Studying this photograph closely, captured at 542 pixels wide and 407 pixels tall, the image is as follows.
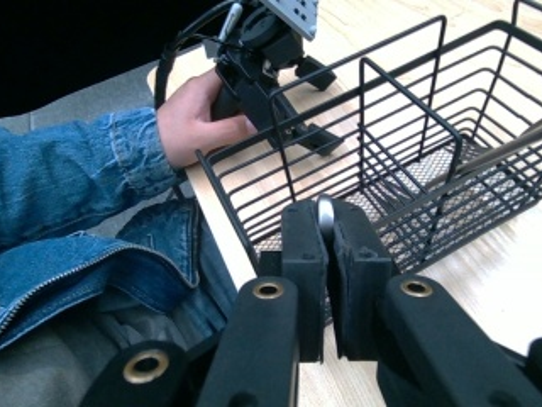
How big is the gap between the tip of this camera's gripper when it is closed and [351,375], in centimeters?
17.2

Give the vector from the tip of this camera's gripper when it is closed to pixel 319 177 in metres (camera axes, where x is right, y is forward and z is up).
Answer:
(0.030, 0.221, 0.030)

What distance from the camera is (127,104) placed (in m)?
1.530

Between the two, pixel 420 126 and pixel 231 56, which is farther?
pixel 420 126

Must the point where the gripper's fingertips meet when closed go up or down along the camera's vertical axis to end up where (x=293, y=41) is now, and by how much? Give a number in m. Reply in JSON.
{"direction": "up", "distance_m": 0.134}

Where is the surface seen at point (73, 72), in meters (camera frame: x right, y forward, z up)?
(-0.789, 1.509, 0.527)

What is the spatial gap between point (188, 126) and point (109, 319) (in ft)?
0.599

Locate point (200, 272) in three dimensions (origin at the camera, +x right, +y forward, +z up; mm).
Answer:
(-73, 392, -72)

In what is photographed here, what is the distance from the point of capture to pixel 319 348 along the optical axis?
7.9cm

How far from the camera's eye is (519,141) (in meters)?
0.164

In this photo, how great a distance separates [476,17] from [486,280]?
32.9 centimetres

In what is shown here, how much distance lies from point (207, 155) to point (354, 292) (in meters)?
0.288

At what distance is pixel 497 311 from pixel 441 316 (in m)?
0.229

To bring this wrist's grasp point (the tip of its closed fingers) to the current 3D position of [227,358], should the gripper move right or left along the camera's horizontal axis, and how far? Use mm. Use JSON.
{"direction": "left", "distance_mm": 21}

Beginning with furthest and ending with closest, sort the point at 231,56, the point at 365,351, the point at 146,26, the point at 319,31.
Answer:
the point at 146,26 > the point at 319,31 > the point at 231,56 > the point at 365,351

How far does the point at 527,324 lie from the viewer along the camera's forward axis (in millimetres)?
235

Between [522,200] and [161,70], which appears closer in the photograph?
[522,200]

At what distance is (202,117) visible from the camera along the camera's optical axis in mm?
336

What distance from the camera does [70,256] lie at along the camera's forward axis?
288mm

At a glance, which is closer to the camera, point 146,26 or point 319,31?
point 319,31

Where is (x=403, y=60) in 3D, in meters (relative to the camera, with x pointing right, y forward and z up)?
(0.148, 0.401, 0.159)

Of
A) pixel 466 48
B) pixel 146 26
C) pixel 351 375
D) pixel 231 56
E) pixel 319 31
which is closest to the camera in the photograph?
pixel 351 375

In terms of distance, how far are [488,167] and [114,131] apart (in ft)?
0.976

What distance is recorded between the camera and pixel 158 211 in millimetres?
433

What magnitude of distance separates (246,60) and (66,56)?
1.462m

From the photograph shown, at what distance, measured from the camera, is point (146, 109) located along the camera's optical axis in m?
0.351

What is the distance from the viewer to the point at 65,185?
0.337 metres
